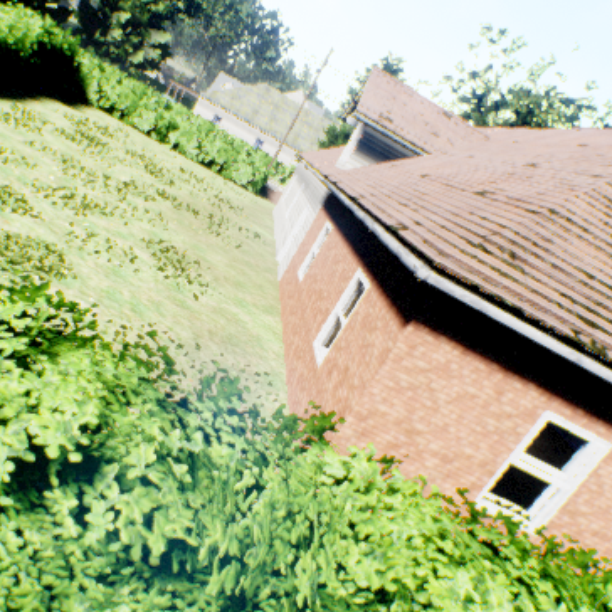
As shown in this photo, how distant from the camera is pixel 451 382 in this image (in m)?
6.68

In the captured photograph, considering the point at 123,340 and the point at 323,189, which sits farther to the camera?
the point at 323,189

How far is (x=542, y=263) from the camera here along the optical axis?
22.1ft

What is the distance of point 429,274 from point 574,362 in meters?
1.98

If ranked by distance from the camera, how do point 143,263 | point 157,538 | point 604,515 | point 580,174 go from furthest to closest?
1. point 143,263
2. point 580,174
3. point 604,515
4. point 157,538

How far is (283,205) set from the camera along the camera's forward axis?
26755 millimetres

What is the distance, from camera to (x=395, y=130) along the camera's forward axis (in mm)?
16342

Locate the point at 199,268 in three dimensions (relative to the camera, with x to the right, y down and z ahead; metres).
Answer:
(-2.74, -0.96, 13.36)

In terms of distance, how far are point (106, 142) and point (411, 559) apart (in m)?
23.5

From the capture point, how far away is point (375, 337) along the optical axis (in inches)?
282

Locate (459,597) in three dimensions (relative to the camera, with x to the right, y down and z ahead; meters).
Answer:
(0.82, 1.58, 2.99)

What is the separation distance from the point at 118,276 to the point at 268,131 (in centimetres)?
4970

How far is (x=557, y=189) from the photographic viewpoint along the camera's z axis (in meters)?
8.47

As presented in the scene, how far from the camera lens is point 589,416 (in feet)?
22.8

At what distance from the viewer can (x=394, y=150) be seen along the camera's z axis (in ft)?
55.6

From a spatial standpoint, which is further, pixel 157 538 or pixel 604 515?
pixel 604 515

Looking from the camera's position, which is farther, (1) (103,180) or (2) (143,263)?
(1) (103,180)

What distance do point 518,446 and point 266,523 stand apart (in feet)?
16.8

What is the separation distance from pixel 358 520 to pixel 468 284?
352cm

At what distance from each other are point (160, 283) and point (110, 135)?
16.5m

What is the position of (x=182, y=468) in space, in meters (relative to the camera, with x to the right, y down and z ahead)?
(-0.66, 0.85, 2.78)

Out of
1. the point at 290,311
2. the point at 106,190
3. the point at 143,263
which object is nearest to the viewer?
the point at 143,263

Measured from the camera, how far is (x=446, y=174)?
39.8ft
